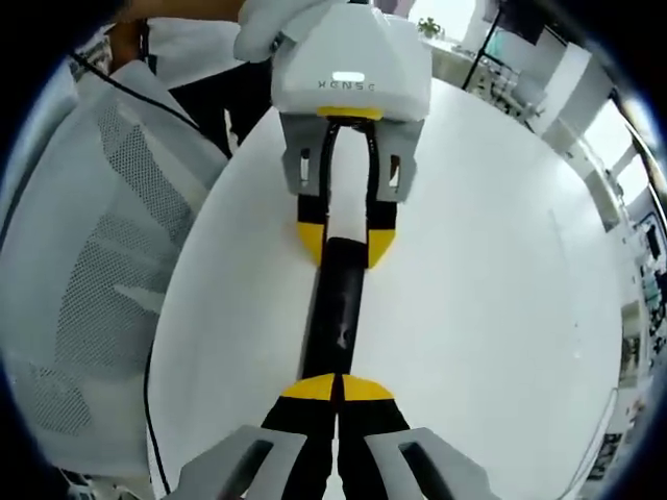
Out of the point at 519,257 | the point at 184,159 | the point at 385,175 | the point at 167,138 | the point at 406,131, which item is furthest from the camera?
the point at 519,257

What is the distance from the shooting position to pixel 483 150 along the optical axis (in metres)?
0.306

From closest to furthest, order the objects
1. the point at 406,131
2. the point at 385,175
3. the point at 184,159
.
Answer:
the point at 406,131 → the point at 385,175 → the point at 184,159

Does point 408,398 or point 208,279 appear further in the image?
point 208,279

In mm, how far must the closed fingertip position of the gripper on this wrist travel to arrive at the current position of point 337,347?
43

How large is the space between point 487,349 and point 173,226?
0.387 meters

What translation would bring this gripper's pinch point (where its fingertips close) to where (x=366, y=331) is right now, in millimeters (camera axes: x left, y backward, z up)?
(-15, -61, -2)

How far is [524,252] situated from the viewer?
0.233 m

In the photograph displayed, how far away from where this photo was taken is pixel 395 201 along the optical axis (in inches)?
5.94

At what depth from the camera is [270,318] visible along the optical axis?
0.186m

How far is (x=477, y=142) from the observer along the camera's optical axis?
315 mm

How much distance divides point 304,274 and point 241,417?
15.0cm

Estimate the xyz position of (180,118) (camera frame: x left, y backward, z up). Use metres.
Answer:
(0.184, -0.166, 0.176)

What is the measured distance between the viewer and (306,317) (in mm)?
189

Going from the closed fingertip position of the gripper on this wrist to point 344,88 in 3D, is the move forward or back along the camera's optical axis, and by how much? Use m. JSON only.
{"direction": "back", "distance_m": 0.069}

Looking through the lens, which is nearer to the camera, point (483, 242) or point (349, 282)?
point (349, 282)

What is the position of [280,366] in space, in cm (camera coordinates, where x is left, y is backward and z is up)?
(4.8, -17.3, -8.6)

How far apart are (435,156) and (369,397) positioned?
32.5 cm

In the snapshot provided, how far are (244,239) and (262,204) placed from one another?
45 millimetres

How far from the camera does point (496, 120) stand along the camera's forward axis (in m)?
0.386

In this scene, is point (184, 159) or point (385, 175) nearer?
point (385, 175)

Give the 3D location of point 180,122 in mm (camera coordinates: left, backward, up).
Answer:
(184, -168, 171)

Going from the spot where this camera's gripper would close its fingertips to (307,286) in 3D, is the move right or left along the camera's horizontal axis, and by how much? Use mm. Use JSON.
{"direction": "left", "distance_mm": 37}

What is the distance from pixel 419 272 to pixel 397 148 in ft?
0.419

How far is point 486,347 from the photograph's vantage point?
187 millimetres

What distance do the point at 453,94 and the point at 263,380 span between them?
73.8cm

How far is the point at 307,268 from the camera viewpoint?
205 mm
